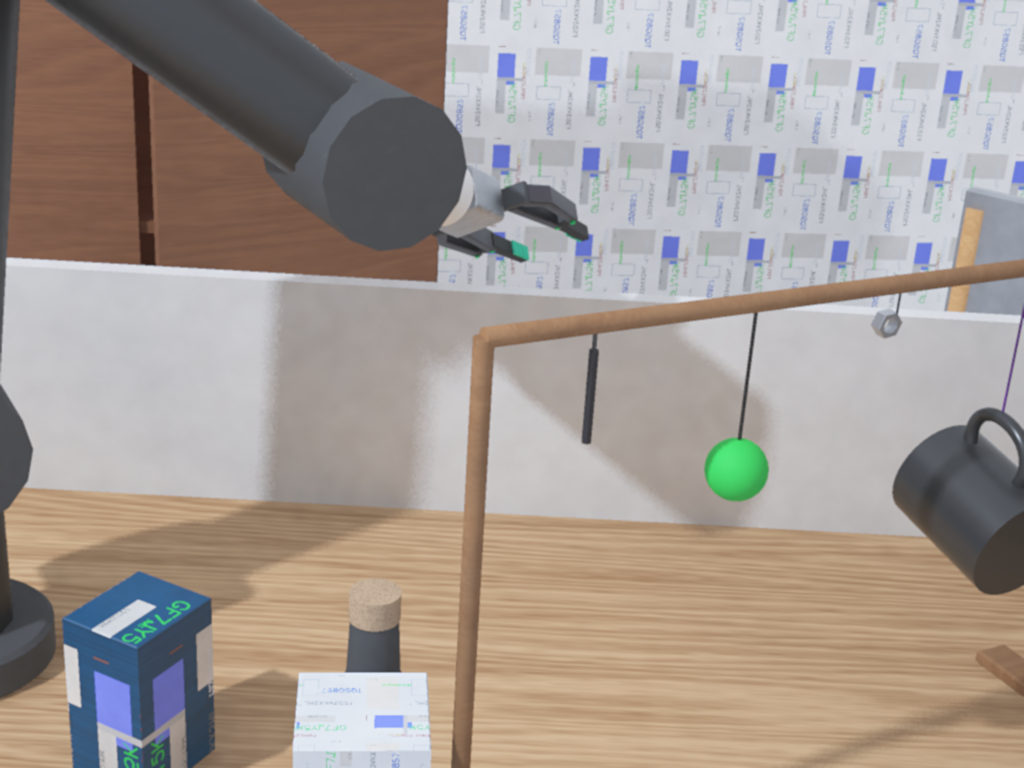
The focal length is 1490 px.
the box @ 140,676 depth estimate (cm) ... 98
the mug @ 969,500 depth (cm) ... 102
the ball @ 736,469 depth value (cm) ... 91
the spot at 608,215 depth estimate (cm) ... 343
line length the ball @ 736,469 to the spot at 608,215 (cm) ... 256
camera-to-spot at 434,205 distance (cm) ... 105
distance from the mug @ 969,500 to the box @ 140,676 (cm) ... 57
